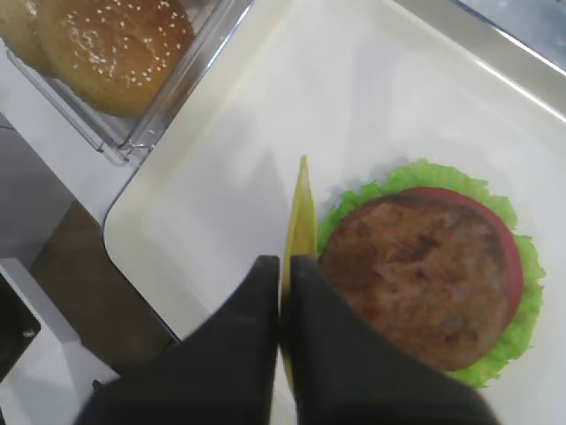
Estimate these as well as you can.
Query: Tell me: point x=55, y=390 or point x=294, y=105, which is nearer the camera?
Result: point x=294, y=105
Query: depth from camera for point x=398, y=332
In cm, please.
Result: 21.2
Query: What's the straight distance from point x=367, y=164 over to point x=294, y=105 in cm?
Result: 6.1
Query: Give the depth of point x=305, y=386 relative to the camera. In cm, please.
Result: 7.6
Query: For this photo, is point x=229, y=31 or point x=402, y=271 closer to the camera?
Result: point x=402, y=271
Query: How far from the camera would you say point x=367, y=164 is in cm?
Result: 26.1
